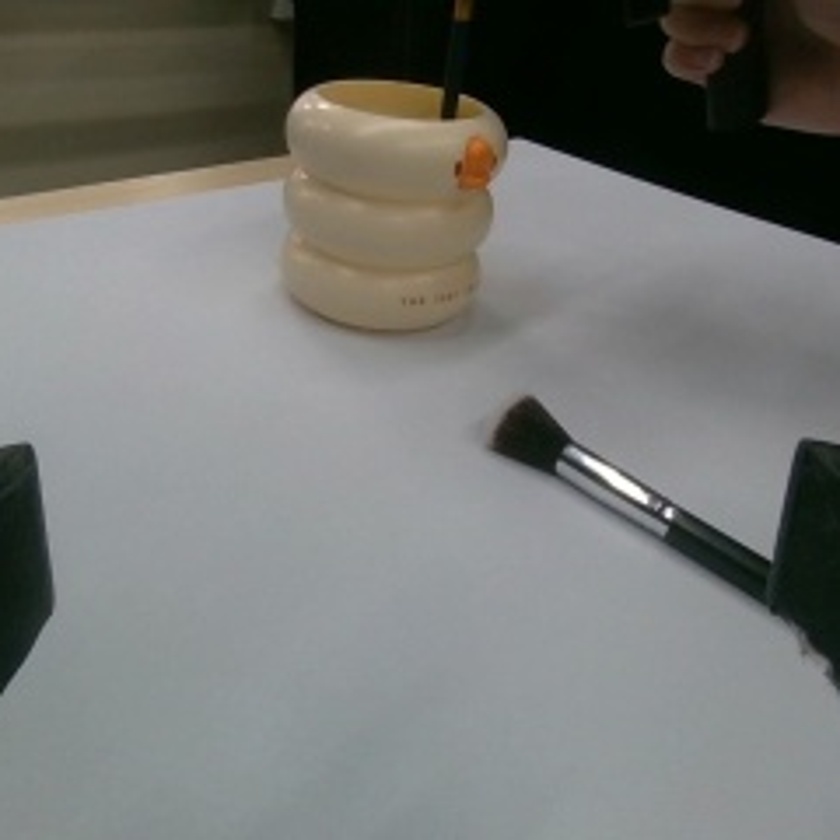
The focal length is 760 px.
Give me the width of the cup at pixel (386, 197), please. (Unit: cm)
That'd be about 9.4 centimetres.
